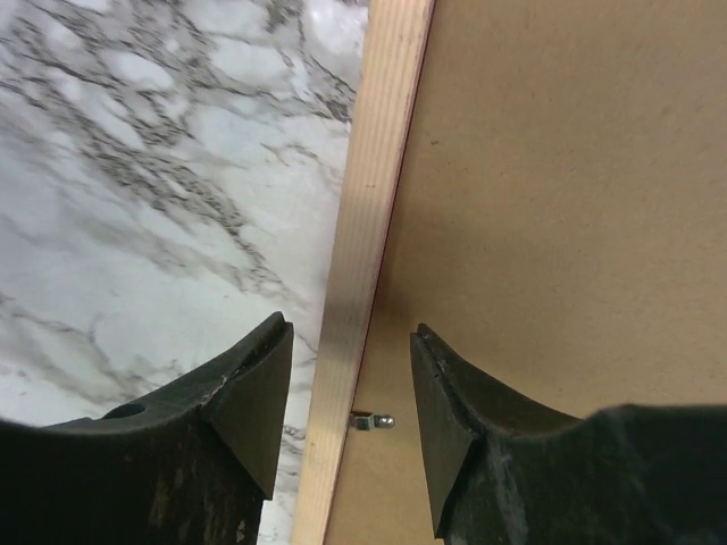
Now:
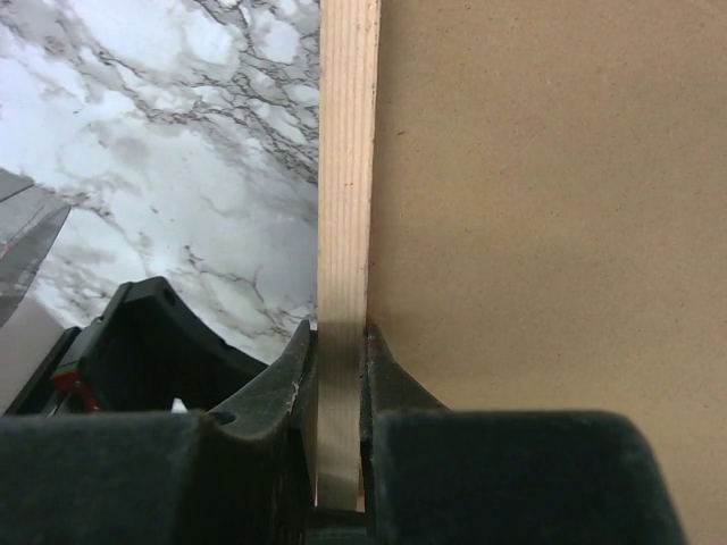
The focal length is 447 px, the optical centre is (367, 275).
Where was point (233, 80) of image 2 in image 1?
[12, 30]
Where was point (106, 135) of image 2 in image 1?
out of view
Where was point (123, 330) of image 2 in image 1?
moved
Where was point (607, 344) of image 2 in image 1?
out of view
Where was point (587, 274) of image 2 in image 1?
out of view
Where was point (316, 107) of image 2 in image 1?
[155, 93]
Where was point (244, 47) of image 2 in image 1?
out of view
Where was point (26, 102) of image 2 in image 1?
out of view
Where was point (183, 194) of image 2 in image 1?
out of view
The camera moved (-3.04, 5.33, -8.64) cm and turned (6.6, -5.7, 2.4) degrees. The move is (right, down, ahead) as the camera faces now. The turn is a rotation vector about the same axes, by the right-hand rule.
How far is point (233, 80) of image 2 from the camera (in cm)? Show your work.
Same point in image 1: (12, 30)
Lens distortion: small
With the camera's turn undone = (12, 30) rotated by (-6.6, 5.7, -2.4) degrees = (87, 119)
Shift in x = 87 − 233 = -146 px
Pixels from centre = 87 − 367 = -280 px
Depth = (focal length × move right − pixels from centre × move ahead) ÷ shift = (447 × (-3.04) − (-280) × (-8.64)) ÷ (-146) = (-1358.88 − 2419.2) ÷ (-146) = -3778.08 ÷ (-146) = 25.9 cm
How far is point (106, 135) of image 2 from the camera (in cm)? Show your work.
Same point in image 1: out of view, so can't triangulate
Depth ≈ 29.1 cm
